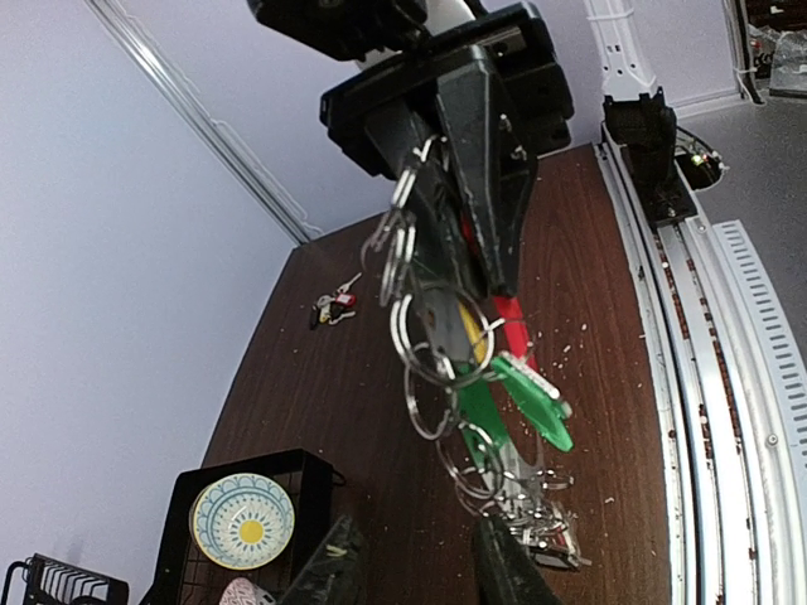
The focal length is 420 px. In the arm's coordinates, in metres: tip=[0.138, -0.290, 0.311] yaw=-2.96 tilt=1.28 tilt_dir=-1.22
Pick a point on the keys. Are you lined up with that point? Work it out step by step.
Keys: at (530, 401)
Where the gripper would land if lowered straight down: (596, 603)
Offset right in the picture ≈ 0.032 m (measured parallel to the ground, though from here the point appears left of the landing spot)
Offset up in the picture ≈ 0.028 m
Picture right, in the arm's axes = (cos(yaw), sin(yaw)) = (cos(-2.96), sin(-2.96)) = (-0.984, -0.181)
Picture up, in the arm's axes = (-sin(yaw), cos(yaw)) = (0.181, -0.984)
Move = offset right × picture right + offset up × picture up = 0.032 × (-0.984, -0.181) + 0.028 × (0.181, -0.984) = (-0.026, -0.033) m
Target = tip + move = (0.138, -0.290) + (-0.026, -0.033) = (0.112, -0.323) m
Distance to move = √((-0.026)² + (-0.033)²) = 0.042 m
Lined up (within 0.02 m)? 0.042 ≥ 0.02, so no
